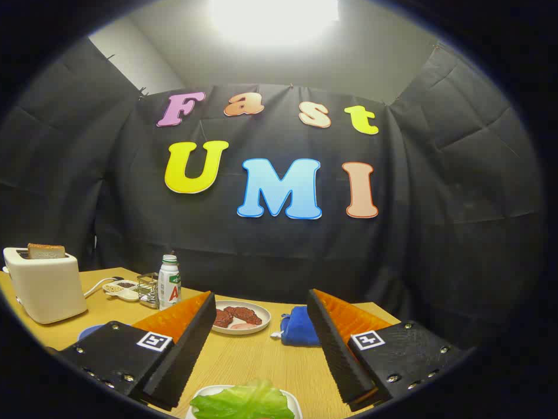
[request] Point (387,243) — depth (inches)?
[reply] About 28.6 inches.
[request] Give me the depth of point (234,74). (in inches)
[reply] About 55.3 inches.
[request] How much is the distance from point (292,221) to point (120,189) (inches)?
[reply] About 36.5 inches.
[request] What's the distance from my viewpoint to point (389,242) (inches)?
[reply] About 28.4 inches.
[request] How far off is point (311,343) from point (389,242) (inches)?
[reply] About 23.5 inches.
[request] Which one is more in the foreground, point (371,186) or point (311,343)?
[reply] Point (311,343).
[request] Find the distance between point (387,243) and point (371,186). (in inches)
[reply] About 11.4 inches.
